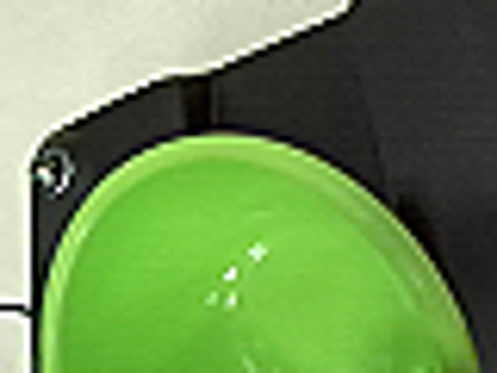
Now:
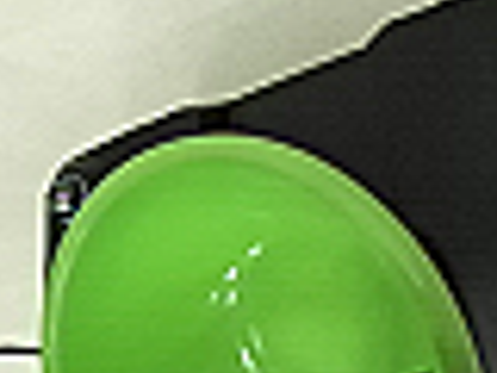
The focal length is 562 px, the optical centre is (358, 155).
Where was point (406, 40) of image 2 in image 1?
[387, 3]
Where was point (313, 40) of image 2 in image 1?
[296, 8]
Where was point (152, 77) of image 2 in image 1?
[135, 51]
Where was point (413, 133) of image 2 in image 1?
[393, 96]
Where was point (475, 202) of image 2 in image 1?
[455, 162]
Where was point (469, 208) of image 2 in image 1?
[449, 168]
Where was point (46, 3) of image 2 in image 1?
out of view
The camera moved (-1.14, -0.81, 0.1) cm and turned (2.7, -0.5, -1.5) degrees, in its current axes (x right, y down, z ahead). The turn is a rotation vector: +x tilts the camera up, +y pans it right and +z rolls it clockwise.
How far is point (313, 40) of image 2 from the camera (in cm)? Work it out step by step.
In image 1: (296, 8)
Lens distortion: small
Without the rotation = (296, 8) rotated by (-2.7, 0.5, 1.5) degrees = (305, 35)
Disparity in x = 305 - 313 = -8 px, too small to triangulate
Depth ≈ 80.5 cm
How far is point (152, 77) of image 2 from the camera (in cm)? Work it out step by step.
In image 1: (135, 51)
Lens distortion: small
Without the rotation = (135, 51) rotated by (-2.7, 0.5, 1.5) degrees = (145, 73)
Disparity in x = 145 - 152 = -7 px, too small to triangulate
Depth ≈ 91.1 cm
